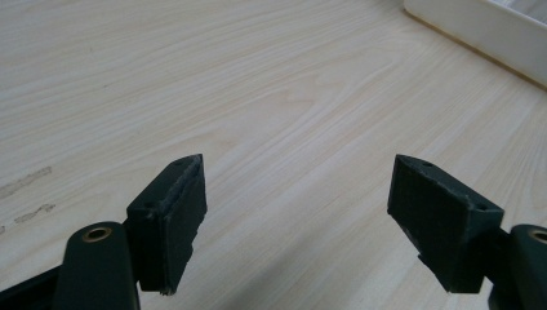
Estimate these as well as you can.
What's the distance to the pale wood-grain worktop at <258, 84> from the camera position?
approximately 0.242 m
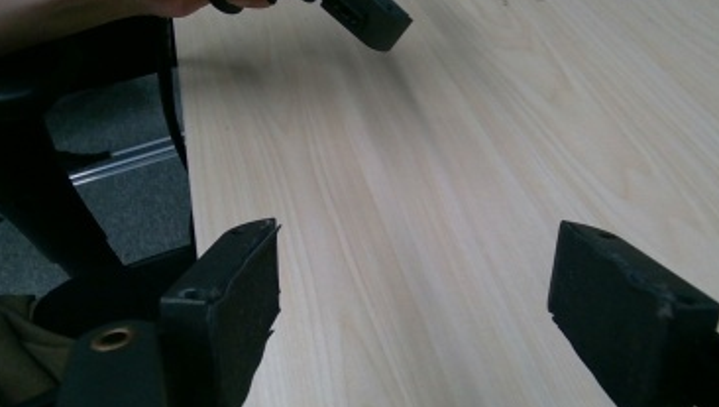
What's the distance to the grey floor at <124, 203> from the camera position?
approximately 1.108 m
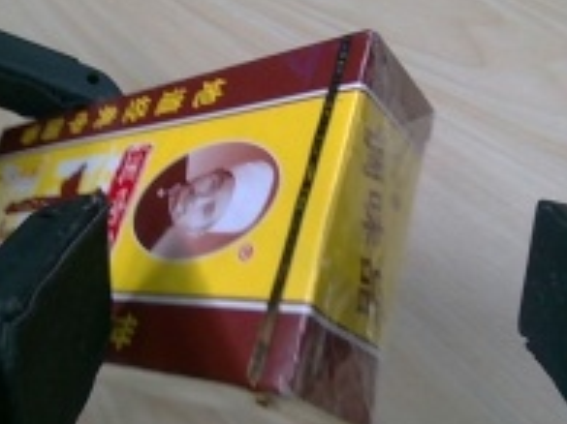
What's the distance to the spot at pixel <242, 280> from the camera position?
approximately 0.093 m
